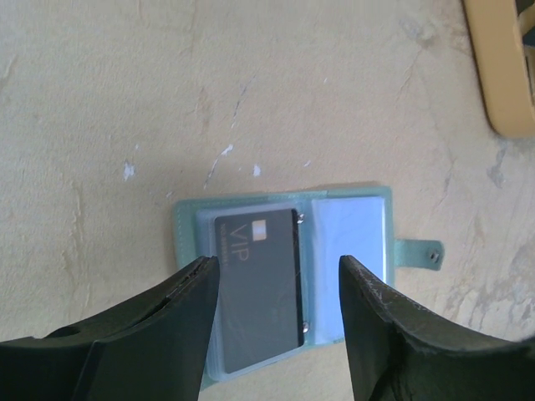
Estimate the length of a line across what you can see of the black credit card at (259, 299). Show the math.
Actual size: about 8.4 cm
Endpoints: (255, 212), (262, 360)
Apparent size = sqrt((262 - 255)^2 + (360 - 212)^2) = 148 px
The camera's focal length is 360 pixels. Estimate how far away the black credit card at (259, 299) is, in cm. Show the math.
Distance from the camera = focal length * actual size / apparent size = 360 * 8.4 / 148 = 20.4 cm
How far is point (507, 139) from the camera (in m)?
0.373
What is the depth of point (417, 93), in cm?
29.4
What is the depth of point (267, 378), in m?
0.222
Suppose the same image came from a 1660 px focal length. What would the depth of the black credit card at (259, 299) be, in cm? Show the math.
Distance from the camera = focal length * actual size / apparent size = 1660 * 8.4 / 148 = 94.2 cm
